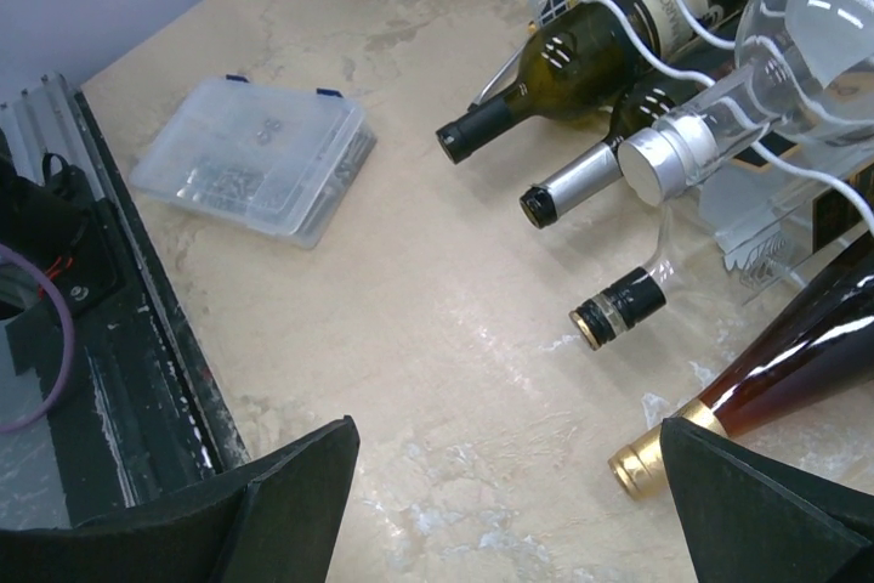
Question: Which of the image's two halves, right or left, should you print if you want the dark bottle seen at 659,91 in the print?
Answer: right

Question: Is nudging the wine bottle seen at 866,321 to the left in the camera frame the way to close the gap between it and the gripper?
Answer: yes

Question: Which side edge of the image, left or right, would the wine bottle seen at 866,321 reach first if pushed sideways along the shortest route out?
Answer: right

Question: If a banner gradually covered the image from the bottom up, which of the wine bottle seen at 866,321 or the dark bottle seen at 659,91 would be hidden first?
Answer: the wine bottle

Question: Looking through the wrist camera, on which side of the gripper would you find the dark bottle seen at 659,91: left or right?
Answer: right

